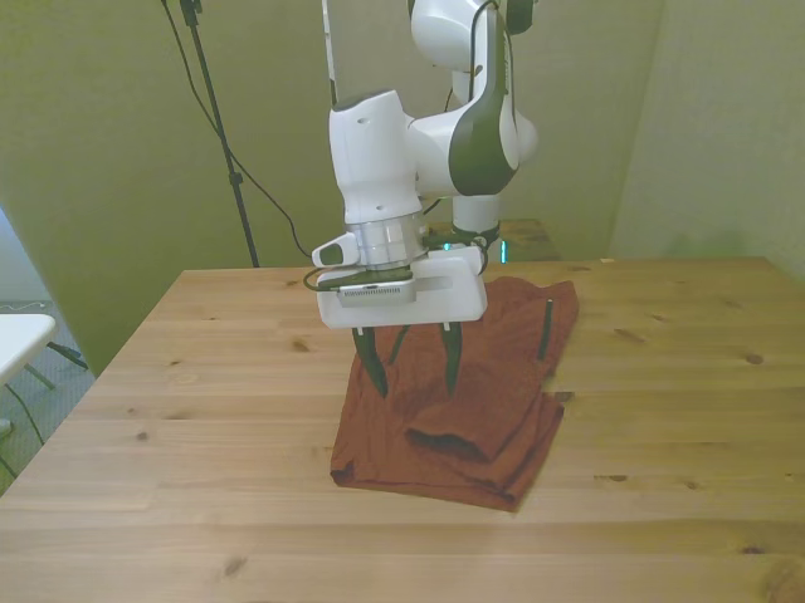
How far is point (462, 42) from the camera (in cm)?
61.3
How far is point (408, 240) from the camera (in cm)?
52.6
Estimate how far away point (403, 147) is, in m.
0.51
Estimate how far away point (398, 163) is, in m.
0.51
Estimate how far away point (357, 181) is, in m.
0.51
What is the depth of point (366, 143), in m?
0.49
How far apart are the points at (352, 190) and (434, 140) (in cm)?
10.9
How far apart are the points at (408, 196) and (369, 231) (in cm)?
5.6
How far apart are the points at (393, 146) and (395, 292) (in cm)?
15.9
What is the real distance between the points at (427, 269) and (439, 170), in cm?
11.1
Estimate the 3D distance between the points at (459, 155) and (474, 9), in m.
0.22
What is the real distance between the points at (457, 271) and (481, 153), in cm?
12.5
